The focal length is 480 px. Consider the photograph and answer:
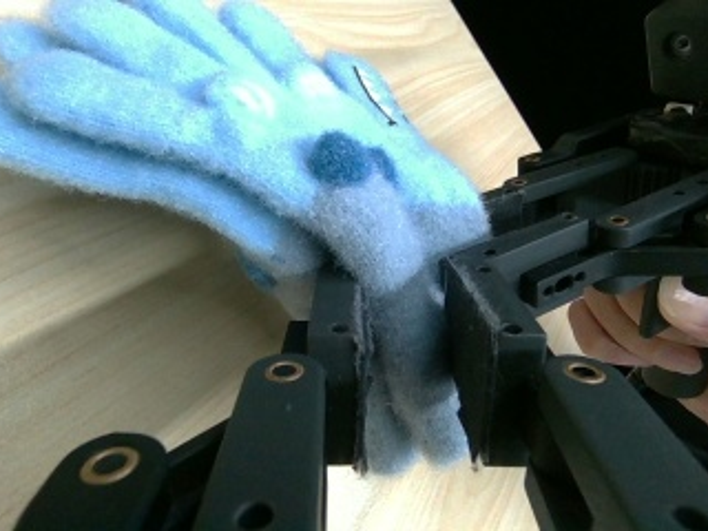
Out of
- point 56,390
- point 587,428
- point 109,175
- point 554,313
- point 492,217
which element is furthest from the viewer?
point 554,313

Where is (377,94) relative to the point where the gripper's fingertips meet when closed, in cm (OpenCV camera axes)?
(-0.5, -5.4, 1.6)

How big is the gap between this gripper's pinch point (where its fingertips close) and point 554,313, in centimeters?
21.1

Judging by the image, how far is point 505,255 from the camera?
0.328ft

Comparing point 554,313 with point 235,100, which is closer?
point 235,100

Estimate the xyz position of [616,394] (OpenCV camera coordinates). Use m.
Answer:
(0.034, 0.017, 0.062)

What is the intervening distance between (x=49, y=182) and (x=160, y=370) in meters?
0.054

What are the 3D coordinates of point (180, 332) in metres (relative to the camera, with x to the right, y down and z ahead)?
(-0.046, 0.018, 0.127)

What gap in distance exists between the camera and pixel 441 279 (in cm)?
10.3

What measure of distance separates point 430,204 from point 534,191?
0.062 meters

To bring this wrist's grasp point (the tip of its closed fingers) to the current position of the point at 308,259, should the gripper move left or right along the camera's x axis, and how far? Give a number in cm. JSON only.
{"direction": "left", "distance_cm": 2.1}

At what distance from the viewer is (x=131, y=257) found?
126 millimetres

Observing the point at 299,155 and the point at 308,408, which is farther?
the point at 299,155

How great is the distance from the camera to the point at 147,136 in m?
0.082

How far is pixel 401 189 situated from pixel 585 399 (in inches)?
2.38

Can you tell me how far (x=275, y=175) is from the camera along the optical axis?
8.8 centimetres

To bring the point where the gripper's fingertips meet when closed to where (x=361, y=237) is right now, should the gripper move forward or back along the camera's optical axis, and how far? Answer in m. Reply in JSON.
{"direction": "back", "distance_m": 0.023}

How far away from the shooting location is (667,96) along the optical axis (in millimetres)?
172

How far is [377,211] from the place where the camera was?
9.4 centimetres

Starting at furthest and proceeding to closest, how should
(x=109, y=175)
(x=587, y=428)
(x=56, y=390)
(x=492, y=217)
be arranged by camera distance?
1. (x=492, y=217)
2. (x=56, y=390)
3. (x=109, y=175)
4. (x=587, y=428)

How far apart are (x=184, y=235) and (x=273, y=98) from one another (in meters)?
0.061

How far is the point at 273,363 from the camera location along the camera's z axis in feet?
0.226

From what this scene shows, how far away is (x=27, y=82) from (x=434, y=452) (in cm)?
9.8

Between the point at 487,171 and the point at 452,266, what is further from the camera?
the point at 487,171

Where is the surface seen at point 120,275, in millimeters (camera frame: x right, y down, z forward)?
(-59, 3, 122)

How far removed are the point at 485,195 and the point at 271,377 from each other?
4.16 inches

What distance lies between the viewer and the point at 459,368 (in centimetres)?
9.1
